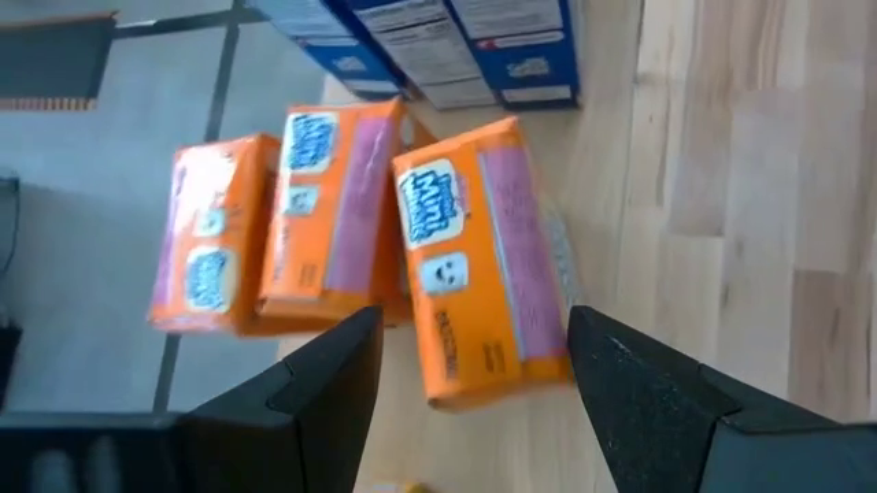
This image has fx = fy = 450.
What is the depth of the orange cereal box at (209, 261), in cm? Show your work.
Actual size ≈ 6.8 cm
Opposite edges: (200, 331), (227, 141)
Apparent size = sqrt((227 - 200)^2 + (331 - 141)^2) = 192 px
Distance = focal length * actual size / apparent size = 450 * 6.8 / 192 = 15.9 cm
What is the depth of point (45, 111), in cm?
221.1
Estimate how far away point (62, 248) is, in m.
2.00
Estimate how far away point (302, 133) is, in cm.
14.4
